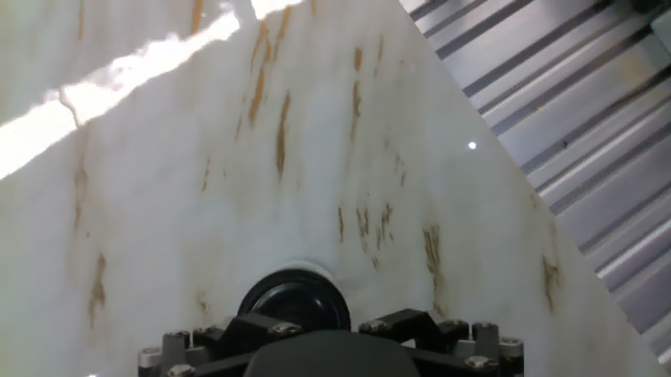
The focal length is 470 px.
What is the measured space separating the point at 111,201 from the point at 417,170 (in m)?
0.246

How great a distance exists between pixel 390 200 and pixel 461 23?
0.540ft

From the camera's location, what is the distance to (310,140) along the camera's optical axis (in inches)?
15.24

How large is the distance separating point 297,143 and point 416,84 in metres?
0.112

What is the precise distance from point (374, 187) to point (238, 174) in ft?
0.363

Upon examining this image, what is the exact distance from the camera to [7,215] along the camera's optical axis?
37.2 cm

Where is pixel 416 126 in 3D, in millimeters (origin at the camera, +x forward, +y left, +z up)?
(391, -65, 48)

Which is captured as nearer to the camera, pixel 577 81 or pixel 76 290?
pixel 76 290

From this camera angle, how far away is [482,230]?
1.256 ft

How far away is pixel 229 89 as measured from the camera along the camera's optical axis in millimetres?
390

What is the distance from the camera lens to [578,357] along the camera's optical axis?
37.3 centimetres

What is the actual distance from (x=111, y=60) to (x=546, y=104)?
36.2cm

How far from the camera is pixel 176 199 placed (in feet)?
1.239

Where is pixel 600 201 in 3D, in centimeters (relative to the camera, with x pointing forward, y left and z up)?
(39.1, -21.5, -1.4)

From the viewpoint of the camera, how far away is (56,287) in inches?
14.43

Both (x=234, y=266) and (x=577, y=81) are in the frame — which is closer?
(x=234, y=266)

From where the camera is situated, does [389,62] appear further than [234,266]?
Yes

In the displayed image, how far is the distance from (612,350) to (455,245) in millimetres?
147

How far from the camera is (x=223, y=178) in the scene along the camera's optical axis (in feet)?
1.250

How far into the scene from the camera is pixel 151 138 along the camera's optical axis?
0.383 m

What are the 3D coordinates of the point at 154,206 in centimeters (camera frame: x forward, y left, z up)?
(37.6, 14.6, -1.8)
